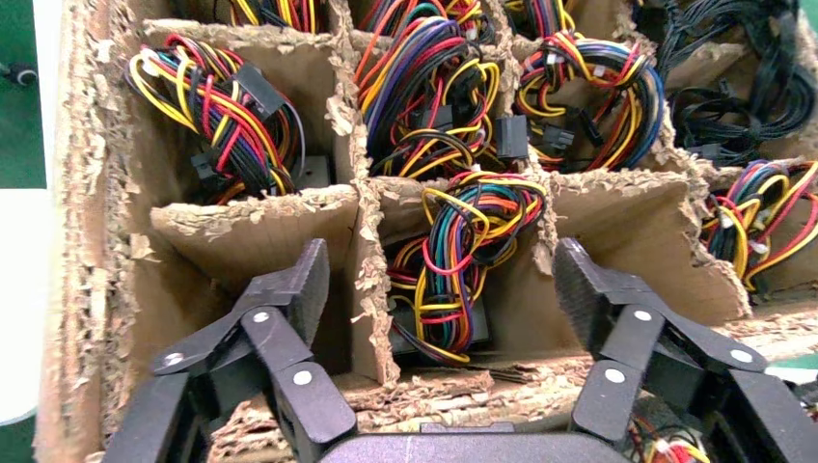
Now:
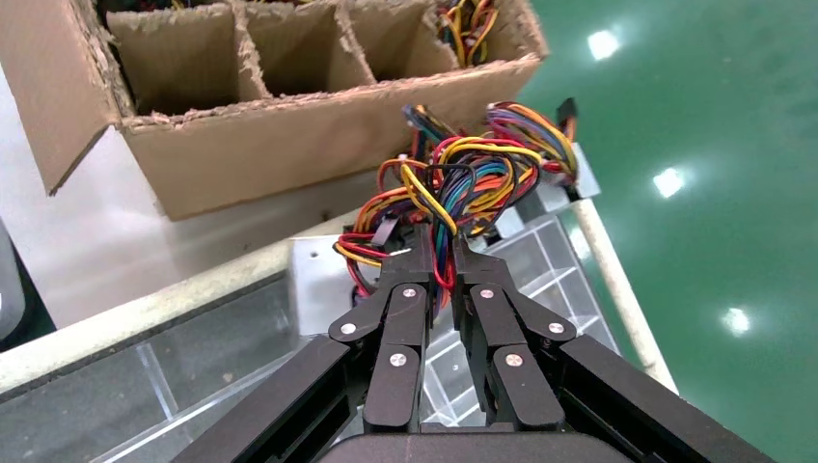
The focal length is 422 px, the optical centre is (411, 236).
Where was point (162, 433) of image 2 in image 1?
out of view
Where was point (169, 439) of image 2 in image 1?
out of view
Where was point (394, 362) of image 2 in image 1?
on the gripper
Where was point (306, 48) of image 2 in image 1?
hidden
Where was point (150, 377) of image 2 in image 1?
out of view
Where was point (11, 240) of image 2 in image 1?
hidden
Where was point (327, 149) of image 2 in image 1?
hidden
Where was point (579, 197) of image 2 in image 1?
out of view
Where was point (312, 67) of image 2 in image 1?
hidden
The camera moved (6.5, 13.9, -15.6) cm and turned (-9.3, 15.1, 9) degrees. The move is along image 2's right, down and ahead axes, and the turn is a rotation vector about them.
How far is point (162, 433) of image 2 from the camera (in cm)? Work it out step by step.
Match in image 1: out of view, so can't triangulate
Depth by eye ≈ 38.2 cm
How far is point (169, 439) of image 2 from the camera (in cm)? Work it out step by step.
Match in image 1: out of view, so can't triangulate
Depth by eye ≈ 38.3 cm
